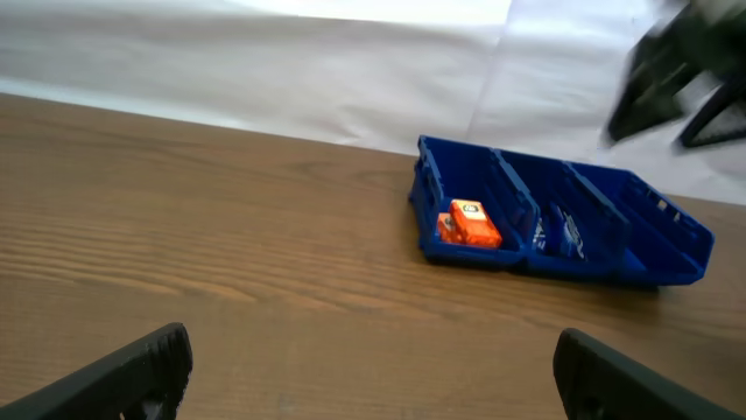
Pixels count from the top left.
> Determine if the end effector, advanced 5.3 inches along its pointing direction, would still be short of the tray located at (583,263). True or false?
True
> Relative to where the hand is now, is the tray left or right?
Right
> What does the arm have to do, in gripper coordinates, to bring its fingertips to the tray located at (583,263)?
Right 8.2 inches / down 5.8 inches / forward 10.4 inches
